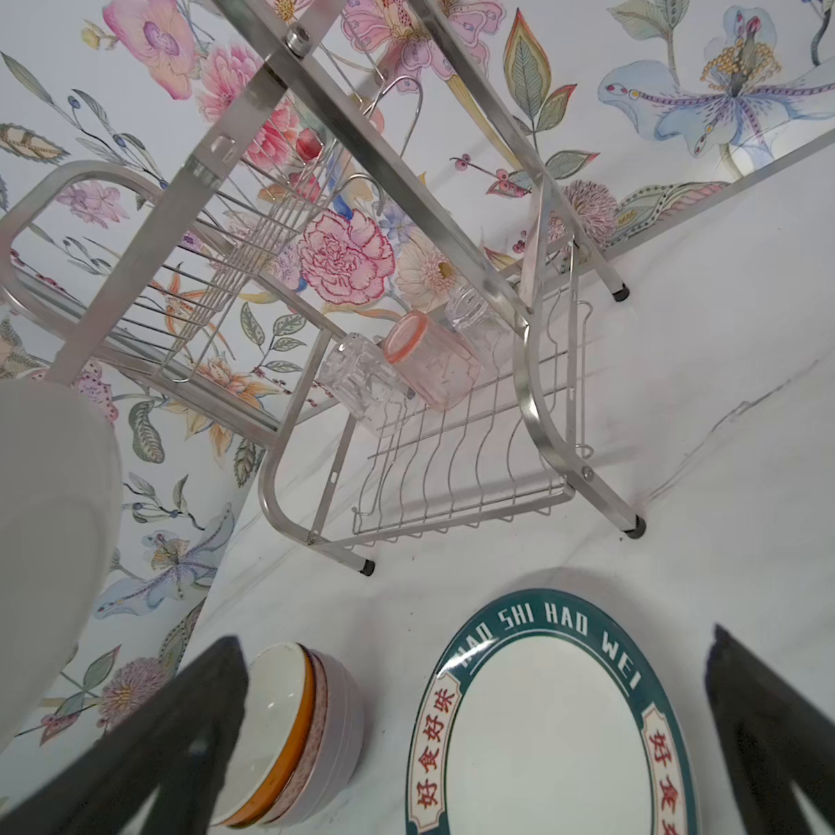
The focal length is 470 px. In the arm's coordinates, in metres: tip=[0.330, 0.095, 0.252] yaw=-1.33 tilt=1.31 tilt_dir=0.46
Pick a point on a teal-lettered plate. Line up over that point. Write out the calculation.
Teal-lettered plate: at (542, 721)
Going straight down, the gripper lands at: (779, 782)
Gap right in the picture: about -0.125 m
Gap up in the picture: about 0.038 m
Picture right, in the arm's axes = (cos(yaw), sin(yaw)) = (cos(-1.33), sin(-1.33)) = (0.238, -0.971)
Picture up, in the arm's axes = (-sin(yaw), cos(yaw)) = (0.971, 0.238)
Move = gap right * picture right + gap up * picture up = -0.125 * (0.238, -0.971) + 0.038 * (0.971, 0.238) = (0.007, 0.130) m
Target = tip + move = (0.330, 0.095) + (0.007, 0.130) = (0.337, 0.225) m
Length of the move = sqrt(0.007^2 + 0.130^2) = 0.130 m
Lined up to begin with (within 0.02 m)? 0.130 >= 0.02, so no
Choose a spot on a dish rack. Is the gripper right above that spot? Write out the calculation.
Dish rack: at (525, 405)
Going straight down, the gripper lands at: (779, 782)
Gap right in the picture: about -0.036 m
Gap up in the picture: about 0.156 m
Picture right, in the arm's axes = (cos(yaw), sin(yaw)) = (cos(-1.33), sin(-1.33)) = (0.238, -0.971)
Picture up, in the arm's axes = (-sin(yaw), cos(yaw)) = (0.971, 0.238)
Move = gap right * picture right + gap up * picture up = -0.036 * (0.238, -0.971) + 0.156 * (0.971, 0.238) = (0.143, 0.072) m
Target = tip + move = (0.330, 0.095) + (0.143, 0.072) = (0.473, 0.167) m
Length of the move = sqrt(0.143^2 + 0.072^2) = 0.160 m
Lined up (within 0.02 m)? 0.160 >= 0.02, so no
